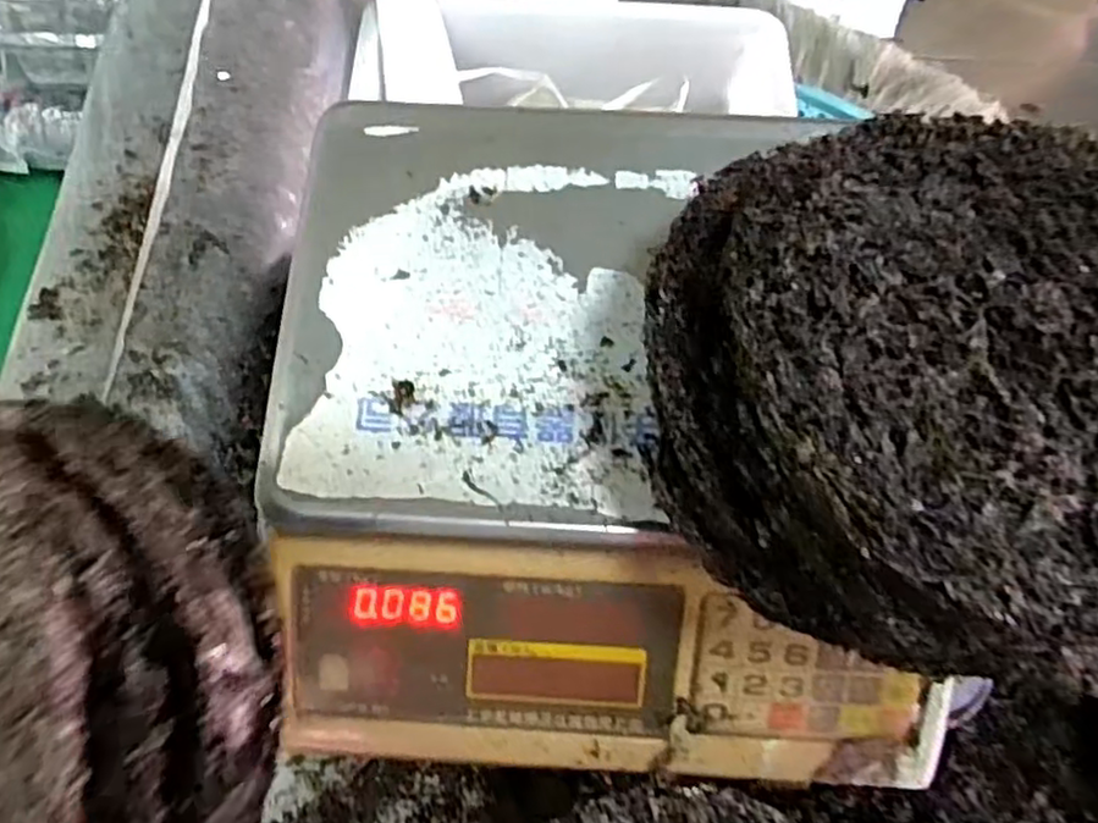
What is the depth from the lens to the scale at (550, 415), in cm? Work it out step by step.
Edges: (284, 700), (951, 700)
Actual size across the line of sight: about 33.5 cm
Apparent size = 951 - 284 = 667 px
Focal length: about 820 px
Depth = focal length * actual size / apparent size = 820 * 33.5 / 667 = 41.2 cm
